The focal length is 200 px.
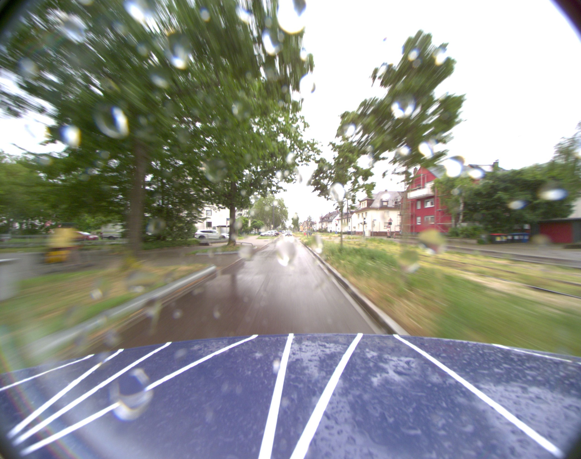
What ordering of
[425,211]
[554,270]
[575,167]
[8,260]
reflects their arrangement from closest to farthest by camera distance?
[554,270] → [8,260] → [575,167] → [425,211]

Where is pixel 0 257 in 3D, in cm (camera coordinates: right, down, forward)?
(-1595, 141, 1118)

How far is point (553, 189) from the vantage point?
66.9ft

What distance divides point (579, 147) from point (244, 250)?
71.8ft

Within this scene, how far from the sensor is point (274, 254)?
576 inches

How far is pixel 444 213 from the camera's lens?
98.1ft

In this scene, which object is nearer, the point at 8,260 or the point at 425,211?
the point at 8,260

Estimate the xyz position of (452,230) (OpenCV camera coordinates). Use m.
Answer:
(20.21, -0.18, 25.56)

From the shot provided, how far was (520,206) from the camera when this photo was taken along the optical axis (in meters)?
20.7

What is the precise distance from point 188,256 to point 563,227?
33849 mm

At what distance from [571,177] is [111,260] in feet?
93.2

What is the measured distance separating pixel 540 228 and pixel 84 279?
118ft

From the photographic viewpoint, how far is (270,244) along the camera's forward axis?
24.2 meters

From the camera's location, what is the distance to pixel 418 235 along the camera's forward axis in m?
35.1

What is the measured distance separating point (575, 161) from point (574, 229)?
11842 mm

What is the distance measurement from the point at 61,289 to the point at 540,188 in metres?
38.3

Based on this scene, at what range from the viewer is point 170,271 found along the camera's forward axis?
24.0 ft

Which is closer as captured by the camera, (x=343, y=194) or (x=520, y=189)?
(x=343, y=194)

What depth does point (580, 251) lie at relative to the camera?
14.8 m

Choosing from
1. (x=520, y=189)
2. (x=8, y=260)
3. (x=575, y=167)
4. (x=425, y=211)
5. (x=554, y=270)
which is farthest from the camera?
(x=425, y=211)

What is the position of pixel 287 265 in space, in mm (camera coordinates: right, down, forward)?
(-215, 1625, 9748)

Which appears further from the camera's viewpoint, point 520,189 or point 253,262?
point 520,189

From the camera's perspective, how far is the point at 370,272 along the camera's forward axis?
6.47m
